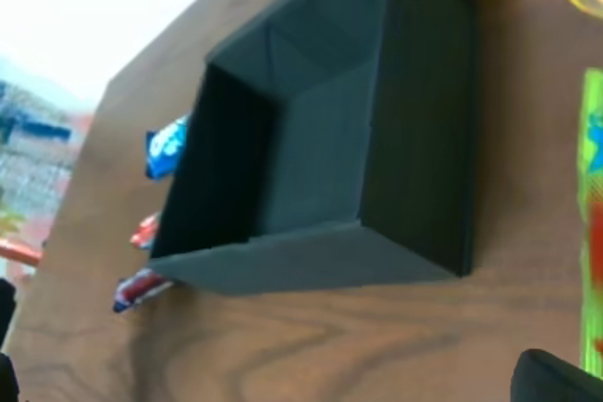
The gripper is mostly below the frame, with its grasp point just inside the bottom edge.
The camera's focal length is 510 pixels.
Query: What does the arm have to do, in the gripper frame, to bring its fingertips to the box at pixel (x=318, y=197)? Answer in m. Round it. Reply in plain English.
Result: You'd move 0.04 metres right, 0.07 metres down and 0.26 metres forward.
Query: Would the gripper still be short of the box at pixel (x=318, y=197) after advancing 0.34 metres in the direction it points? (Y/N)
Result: N.
